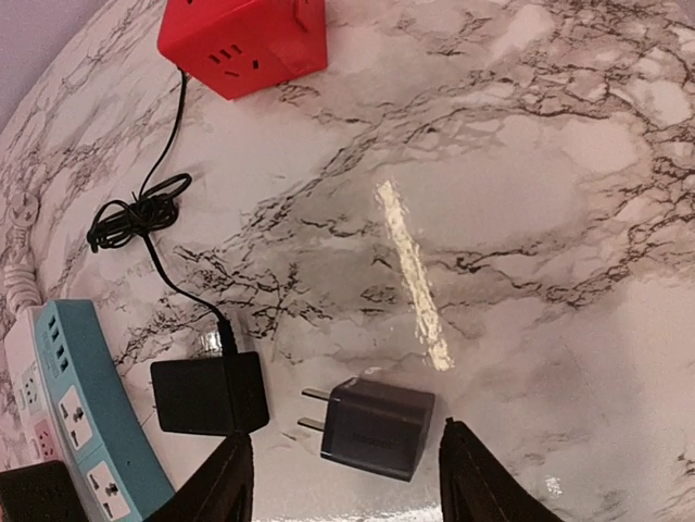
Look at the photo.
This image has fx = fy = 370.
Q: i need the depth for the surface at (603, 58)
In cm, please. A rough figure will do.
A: Maybe 12 cm.
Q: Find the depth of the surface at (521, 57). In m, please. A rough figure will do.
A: 0.13 m.
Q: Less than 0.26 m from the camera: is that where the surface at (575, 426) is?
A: Yes.
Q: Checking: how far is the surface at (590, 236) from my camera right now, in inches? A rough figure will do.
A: That's 5 in.
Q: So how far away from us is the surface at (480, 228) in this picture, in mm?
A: Maybe 135 mm.
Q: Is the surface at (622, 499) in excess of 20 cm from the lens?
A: No.
